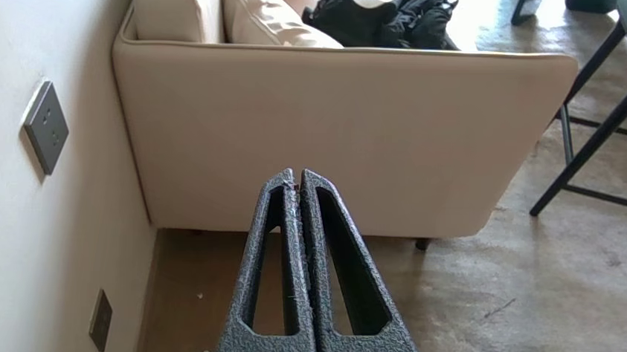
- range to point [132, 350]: 101.5 cm
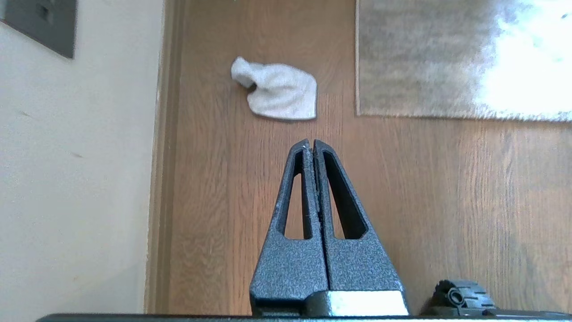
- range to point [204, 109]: 64.3 cm
